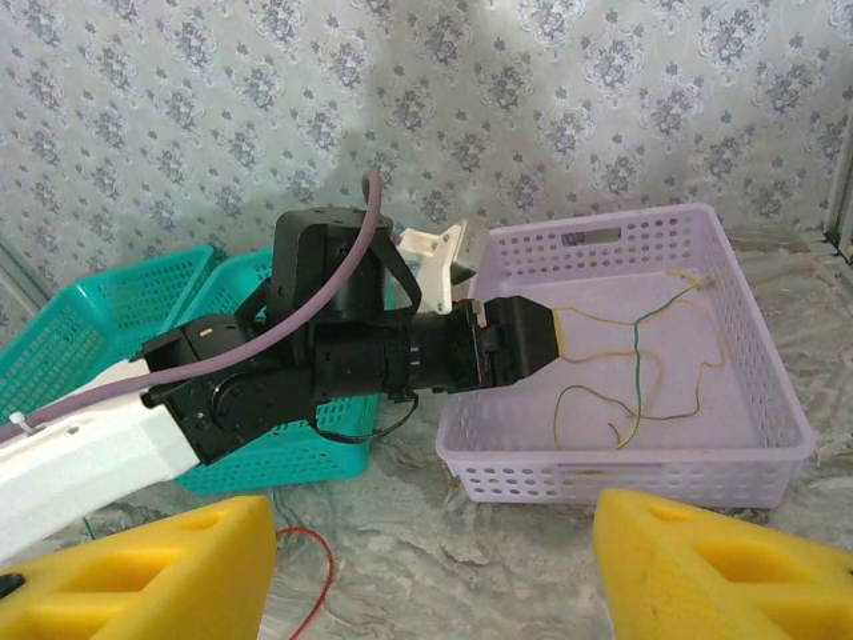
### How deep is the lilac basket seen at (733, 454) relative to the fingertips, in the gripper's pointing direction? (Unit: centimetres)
19.6cm

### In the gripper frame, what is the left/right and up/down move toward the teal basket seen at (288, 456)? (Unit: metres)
0.124m to the left; 0.234m down

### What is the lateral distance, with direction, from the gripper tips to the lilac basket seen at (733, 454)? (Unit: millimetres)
198mm to the right

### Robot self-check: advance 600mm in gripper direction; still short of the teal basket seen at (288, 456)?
nope

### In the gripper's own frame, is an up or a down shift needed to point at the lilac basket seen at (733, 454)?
down

